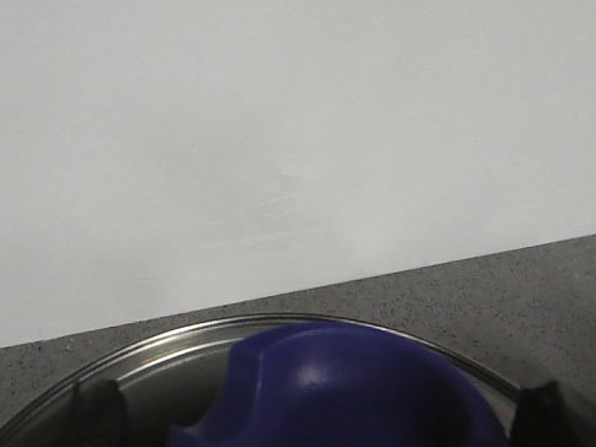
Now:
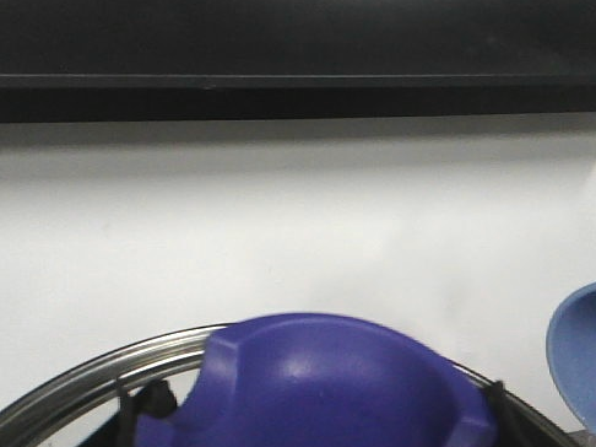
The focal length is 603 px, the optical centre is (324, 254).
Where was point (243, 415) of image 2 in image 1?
moved
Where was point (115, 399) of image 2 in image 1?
on the gripper
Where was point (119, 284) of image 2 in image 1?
out of view
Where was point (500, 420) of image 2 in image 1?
on the gripper
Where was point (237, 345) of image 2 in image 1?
moved
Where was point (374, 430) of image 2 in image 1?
moved
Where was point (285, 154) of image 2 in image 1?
out of view
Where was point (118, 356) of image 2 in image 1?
moved
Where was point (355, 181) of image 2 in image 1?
out of view
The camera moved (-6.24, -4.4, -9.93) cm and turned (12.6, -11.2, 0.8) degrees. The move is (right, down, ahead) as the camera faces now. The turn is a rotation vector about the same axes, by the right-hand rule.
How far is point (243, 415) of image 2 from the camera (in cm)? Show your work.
Same point in image 1: it moved, so can't triangulate
Depth by eye ≈ 10.7 cm
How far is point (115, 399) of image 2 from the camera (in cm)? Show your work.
Same point in image 1: it moves with the camera, so can't triangulate
Depth by eye ≈ 9.9 cm
